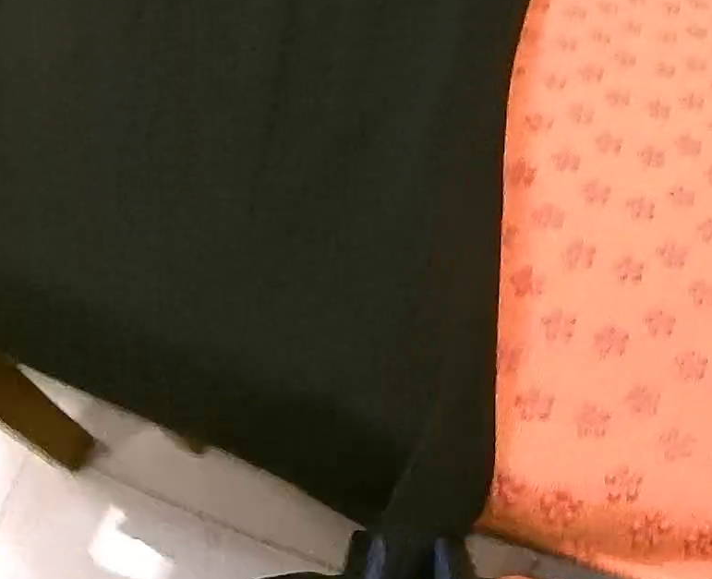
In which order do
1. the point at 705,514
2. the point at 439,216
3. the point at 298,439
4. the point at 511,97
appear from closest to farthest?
the point at 705,514 → the point at 298,439 → the point at 439,216 → the point at 511,97

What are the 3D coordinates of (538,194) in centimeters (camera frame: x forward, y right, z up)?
(24.3, 6.6, 3.6)

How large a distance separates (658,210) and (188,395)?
0.591 ft

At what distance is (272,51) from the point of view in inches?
11.70

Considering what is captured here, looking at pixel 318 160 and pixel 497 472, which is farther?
pixel 318 160

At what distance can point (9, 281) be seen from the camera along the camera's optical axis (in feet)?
0.817

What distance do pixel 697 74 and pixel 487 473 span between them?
0.215 metres

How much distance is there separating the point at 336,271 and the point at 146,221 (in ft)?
0.259

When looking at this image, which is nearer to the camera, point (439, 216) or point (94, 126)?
point (439, 216)

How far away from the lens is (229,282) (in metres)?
0.233

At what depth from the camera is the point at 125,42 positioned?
31.5cm

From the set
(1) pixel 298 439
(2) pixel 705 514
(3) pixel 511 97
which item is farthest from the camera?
(3) pixel 511 97

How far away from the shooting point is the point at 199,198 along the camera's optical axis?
0.255m

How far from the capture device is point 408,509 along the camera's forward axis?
160mm

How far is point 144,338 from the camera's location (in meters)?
0.229

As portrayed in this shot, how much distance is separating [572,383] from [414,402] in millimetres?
49

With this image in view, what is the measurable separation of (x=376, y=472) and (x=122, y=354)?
0.100 m

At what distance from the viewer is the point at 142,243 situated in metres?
0.247

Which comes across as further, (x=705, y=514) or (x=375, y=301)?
(x=375, y=301)

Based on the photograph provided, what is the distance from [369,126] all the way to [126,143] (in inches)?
4.03

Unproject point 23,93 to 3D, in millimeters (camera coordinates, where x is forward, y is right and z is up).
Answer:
(307, -166, 102)

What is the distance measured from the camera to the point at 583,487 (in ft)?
0.605

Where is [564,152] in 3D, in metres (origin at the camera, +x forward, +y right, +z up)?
(0.254, 0.079, 0.054)
